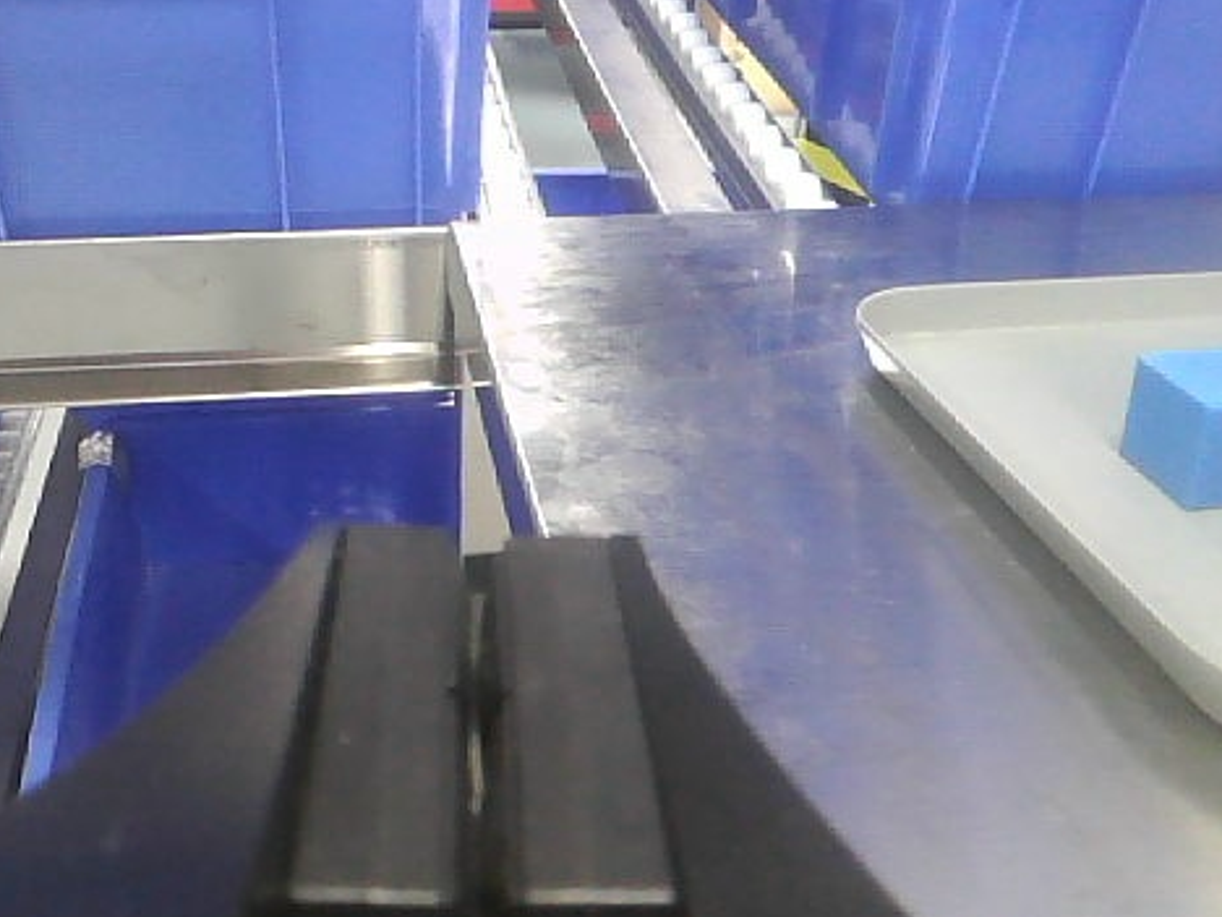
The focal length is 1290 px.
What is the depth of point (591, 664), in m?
0.097
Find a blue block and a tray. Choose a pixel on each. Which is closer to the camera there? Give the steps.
Blue block: at (1215, 421), depth ≈ 36.7 cm
Tray: at (1017, 369), depth ≈ 46.3 cm
Depths: 36.7 < 46.3
Closer to the camera: blue block
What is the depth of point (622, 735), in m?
0.088
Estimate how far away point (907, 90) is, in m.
0.645
